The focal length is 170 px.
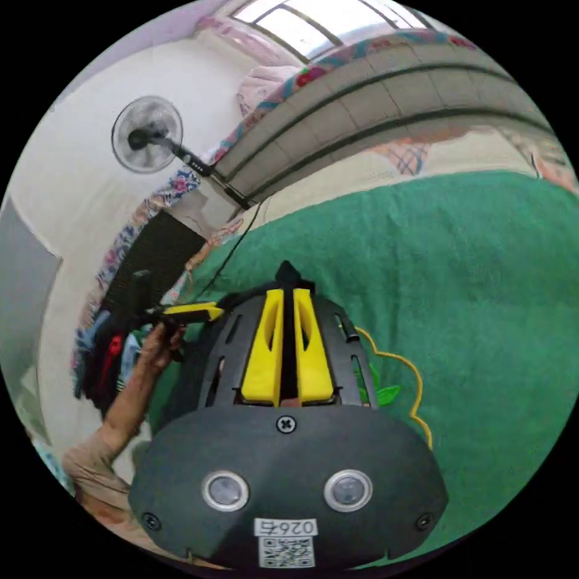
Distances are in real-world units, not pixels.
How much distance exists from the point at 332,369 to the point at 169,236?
1579 mm

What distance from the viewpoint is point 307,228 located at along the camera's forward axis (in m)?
0.413

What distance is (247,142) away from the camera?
3.324ft

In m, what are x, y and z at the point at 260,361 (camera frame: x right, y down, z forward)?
(-0.013, 0.032, 0.071)

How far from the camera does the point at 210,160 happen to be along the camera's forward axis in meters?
1.217

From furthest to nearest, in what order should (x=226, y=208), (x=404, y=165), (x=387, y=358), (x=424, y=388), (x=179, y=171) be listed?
(x=226, y=208)
(x=179, y=171)
(x=404, y=165)
(x=387, y=358)
(x=424, y=388)

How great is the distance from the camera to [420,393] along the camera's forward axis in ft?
0.457

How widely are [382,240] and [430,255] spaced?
3.35 inches

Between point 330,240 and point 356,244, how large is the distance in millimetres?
61

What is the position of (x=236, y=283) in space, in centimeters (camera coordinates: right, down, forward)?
(-16.5, -1.8, 52.0)

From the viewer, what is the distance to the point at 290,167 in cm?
114.9

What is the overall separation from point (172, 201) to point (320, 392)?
1.688m

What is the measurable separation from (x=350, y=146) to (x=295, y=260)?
104.6 centimetres

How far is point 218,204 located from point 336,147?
1.227 m

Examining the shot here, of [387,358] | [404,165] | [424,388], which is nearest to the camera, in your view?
[424,388]

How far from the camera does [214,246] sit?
916mm

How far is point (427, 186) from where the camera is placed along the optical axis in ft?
0.774

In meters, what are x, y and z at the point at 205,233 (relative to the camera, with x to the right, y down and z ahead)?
(-0.802, -0.540, 1.476)

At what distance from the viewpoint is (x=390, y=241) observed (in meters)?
0.245

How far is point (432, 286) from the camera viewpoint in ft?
0.580

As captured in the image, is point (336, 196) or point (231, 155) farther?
point (231, 155)

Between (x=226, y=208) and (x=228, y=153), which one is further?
(x=226, y=208)

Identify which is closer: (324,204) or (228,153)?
(324,204)
